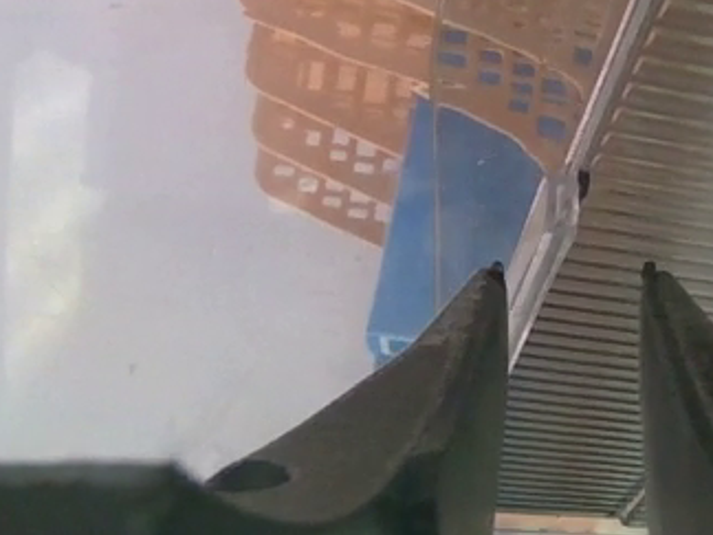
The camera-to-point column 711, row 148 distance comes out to 119 mm.
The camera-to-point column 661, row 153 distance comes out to 122 mm.
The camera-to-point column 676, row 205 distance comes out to 131 mm.
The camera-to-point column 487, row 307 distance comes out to 124 mm.
